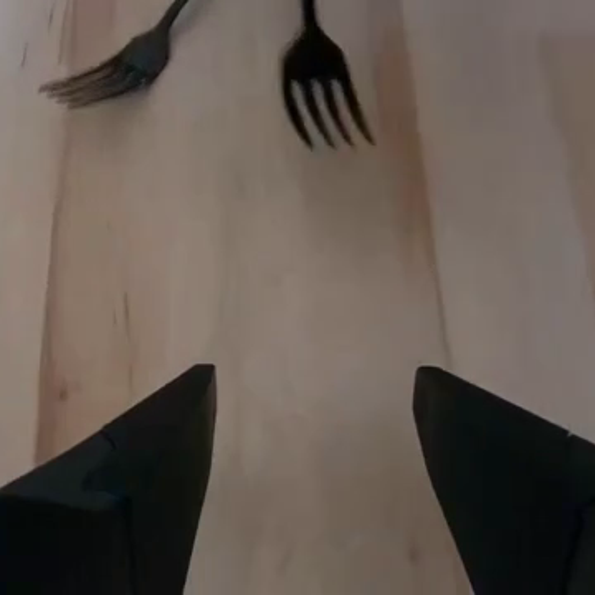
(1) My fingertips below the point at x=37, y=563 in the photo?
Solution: No.
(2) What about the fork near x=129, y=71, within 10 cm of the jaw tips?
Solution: No.
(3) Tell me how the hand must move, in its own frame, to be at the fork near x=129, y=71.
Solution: 6.9 cm to the left / 7.0 cm up / 13.9 cm forward.
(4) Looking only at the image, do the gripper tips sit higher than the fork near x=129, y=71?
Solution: No.
